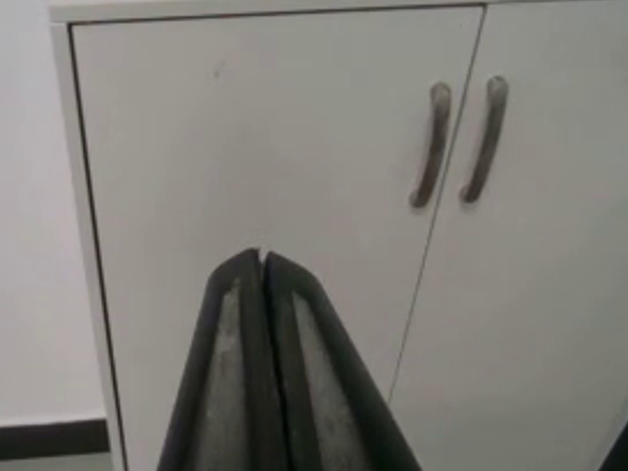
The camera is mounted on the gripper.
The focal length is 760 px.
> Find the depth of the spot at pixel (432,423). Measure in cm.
73.3
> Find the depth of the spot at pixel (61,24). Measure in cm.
41.0
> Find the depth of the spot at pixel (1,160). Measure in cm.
76.2
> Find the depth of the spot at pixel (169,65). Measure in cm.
44.6
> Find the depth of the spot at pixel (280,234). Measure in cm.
54.6
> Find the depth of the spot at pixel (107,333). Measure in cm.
55.1
